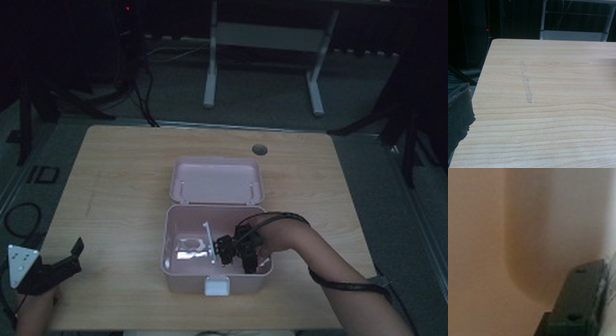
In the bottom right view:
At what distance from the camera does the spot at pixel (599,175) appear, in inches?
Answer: around 4.7 in
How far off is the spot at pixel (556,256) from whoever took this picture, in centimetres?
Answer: around 13.7 cm
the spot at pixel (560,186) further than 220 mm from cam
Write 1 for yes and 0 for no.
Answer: 0
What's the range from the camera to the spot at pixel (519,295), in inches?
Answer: around 5.9 in
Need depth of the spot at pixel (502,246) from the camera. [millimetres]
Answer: around 142 mm
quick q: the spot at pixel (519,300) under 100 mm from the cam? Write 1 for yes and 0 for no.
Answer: 0
